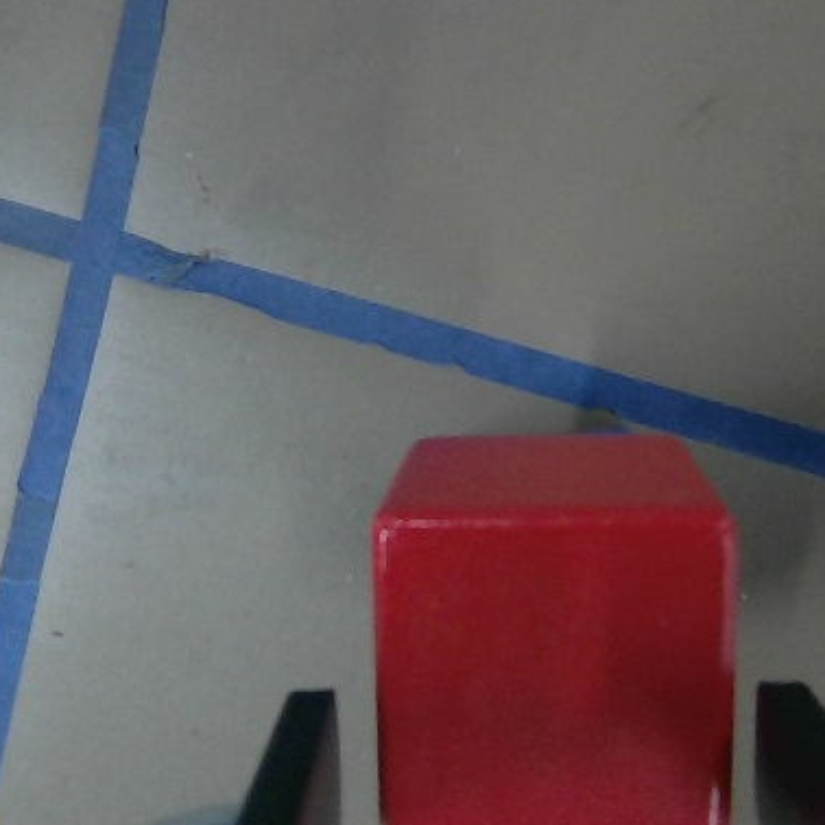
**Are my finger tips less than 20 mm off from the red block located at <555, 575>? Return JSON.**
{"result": false}

